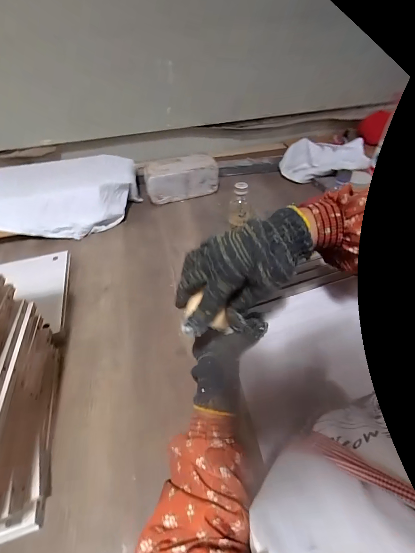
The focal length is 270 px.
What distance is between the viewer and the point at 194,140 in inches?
46.46

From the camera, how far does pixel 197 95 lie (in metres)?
1.021

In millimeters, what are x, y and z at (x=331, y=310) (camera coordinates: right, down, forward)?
(164, 45, 363)

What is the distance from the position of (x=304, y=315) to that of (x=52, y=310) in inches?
19.94

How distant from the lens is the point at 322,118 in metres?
1.187

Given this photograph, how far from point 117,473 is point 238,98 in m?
1.211

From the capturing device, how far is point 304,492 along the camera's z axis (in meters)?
0.197

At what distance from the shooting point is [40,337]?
488mm

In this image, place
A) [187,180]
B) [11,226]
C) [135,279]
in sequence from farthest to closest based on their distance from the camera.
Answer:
[187,180], [11,226], [135,279]

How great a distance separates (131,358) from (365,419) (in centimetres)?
40.0

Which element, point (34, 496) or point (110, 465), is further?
point (110, 465)

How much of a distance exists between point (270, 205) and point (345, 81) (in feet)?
1.959

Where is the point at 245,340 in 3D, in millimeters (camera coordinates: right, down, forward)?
(45, 76, 327)

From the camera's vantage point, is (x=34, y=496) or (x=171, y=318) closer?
(x=34, y=496)

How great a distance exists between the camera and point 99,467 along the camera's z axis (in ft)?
1.354

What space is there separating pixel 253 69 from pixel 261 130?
0.271 m

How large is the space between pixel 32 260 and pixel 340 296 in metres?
0.689

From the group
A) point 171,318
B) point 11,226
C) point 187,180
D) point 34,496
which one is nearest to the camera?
point 34,496

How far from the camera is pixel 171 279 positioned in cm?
66.9

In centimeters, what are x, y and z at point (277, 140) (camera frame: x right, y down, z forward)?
(31.1, -60.1, 121.5)

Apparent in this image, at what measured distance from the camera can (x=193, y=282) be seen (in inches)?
11.73

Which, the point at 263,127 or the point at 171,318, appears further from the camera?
the point at 263,127

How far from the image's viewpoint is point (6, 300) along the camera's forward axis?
396mm
